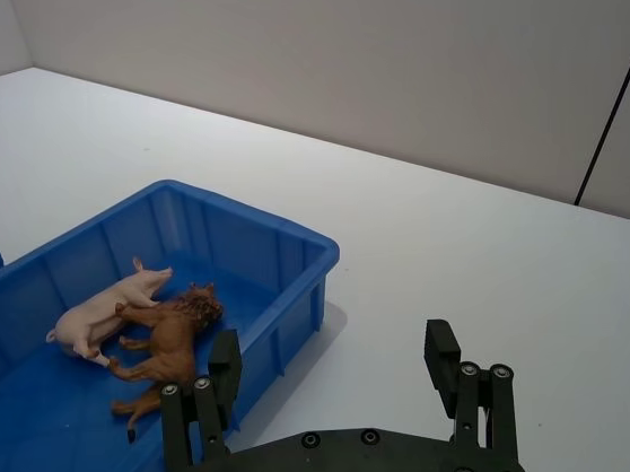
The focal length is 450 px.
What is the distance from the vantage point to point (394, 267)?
1.327 feet

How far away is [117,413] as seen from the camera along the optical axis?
0.28m

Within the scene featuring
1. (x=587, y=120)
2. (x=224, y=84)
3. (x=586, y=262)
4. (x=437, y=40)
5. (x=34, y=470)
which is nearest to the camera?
(x=34, y=470)

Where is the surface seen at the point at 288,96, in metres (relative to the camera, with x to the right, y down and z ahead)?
(-0.037, -0.194, 0.613)

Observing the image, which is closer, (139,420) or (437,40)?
(139,420)

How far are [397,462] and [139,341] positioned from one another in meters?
0.26

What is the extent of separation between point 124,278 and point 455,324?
0.27 metres

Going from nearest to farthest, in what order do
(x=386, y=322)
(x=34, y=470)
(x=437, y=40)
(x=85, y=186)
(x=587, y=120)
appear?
1. (x=34, y=470)
2. (x=386, y=322)
3. (x=587, y=120)
4. (x=437, y=40)
5. (x=85, y=186)

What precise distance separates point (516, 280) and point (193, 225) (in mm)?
286

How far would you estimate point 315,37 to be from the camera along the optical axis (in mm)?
545

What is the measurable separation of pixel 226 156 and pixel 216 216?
0.23 metres

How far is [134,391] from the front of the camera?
298 millimetres

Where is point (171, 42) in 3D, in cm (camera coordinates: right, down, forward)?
(-21.6, -29.1, 66.0)

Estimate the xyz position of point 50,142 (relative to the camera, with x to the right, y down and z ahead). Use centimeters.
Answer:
(-35.9, -12.7, 60.0)

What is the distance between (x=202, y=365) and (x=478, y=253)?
266 millimetres

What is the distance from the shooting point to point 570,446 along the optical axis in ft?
0.90

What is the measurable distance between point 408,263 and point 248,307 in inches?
5.90

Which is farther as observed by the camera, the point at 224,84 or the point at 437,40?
the point at 224,84

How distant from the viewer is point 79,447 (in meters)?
0.27

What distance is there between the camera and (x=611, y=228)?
0.45 metres

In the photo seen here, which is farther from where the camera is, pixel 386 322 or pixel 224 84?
pixel 224 84

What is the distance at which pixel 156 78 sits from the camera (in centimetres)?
71.8

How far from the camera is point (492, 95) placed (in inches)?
18.72
